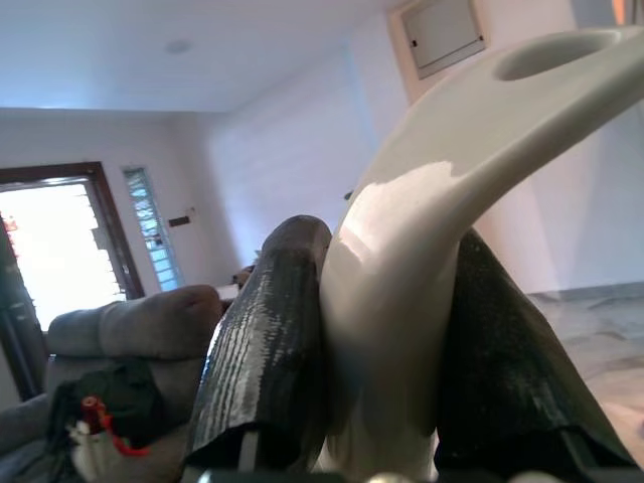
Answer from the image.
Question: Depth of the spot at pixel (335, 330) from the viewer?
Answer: 62 mm

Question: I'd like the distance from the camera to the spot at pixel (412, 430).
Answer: 67 mm

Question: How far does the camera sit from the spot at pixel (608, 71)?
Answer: 71 mm

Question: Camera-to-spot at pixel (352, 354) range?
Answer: 61 mm

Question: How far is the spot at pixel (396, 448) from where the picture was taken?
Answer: 69 mm

